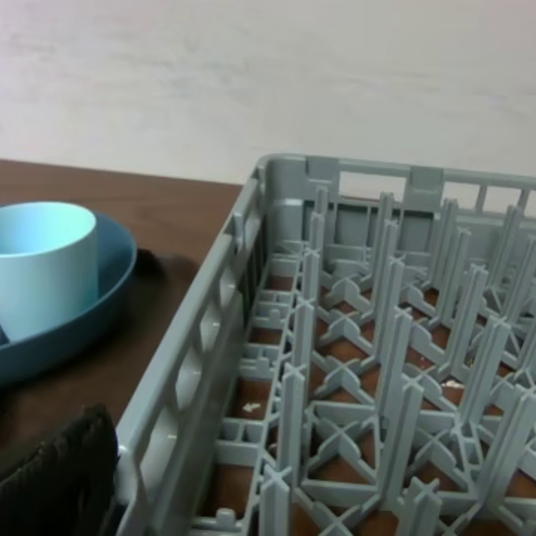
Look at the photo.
If a grasp were aimed at the exact centre of this view, on which side of the blue cup would the gripper close, left or right? -> Right.
Suppose someone pokes the blue cup so it slides right in the picture; does it go toward the centre or away from the centre of the frame? -> Toward the centre.
